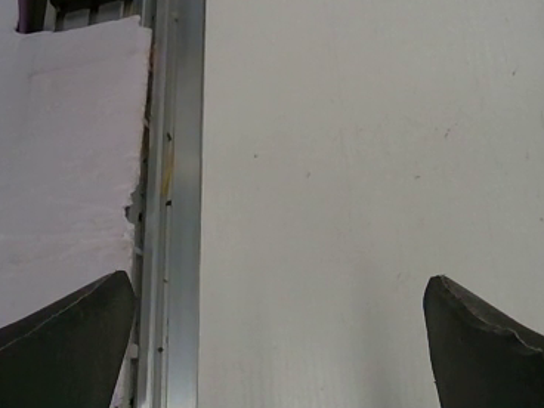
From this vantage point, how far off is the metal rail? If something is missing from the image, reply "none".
Roughly 40.0 cm
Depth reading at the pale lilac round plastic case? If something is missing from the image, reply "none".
none
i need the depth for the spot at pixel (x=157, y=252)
Roughly 37.2 cm
